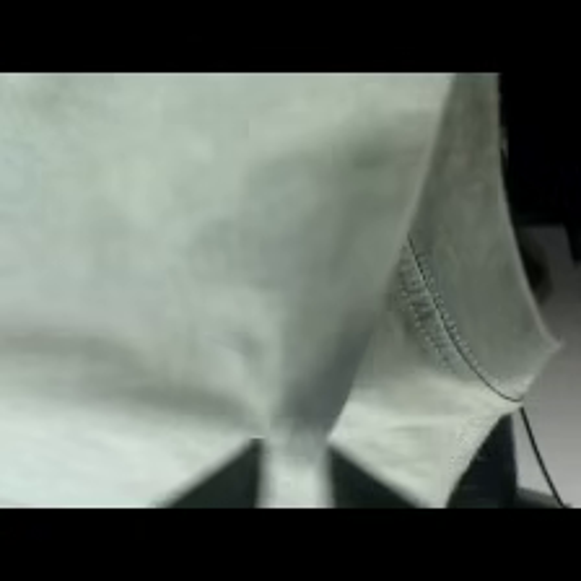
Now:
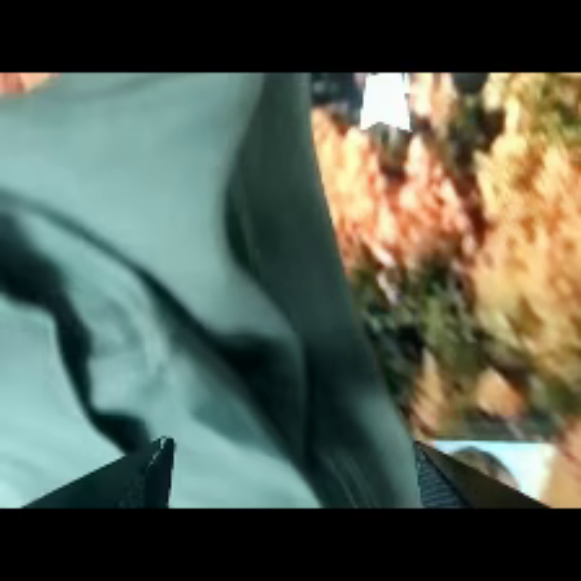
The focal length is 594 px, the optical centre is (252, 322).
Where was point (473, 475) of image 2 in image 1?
on the gripper
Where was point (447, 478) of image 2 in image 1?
on the gripper
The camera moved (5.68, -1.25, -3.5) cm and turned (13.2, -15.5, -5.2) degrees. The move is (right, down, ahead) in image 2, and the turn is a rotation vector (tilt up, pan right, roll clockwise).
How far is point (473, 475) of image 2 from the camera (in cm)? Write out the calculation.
In image 1: it moves with the camera, so can't triangulate
Estimated depth ≈ 15.7 cm
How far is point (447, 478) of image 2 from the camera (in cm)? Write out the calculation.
In image 1: it moves with the camera, so can't triangulate
Estimated depth ≈ 16.0 cm
